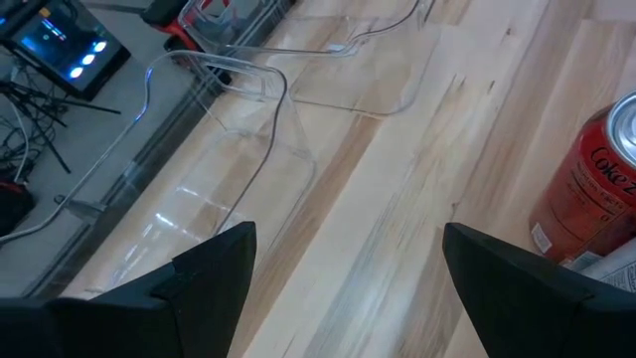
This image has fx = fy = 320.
I need to center on the can at pixel (583,212). Shift left or right?
Answer: Right.
What forward distance along the approach axis separates the fingertips from the can at pixel (583,212)? Round it.
Answer: 5 centimeters.
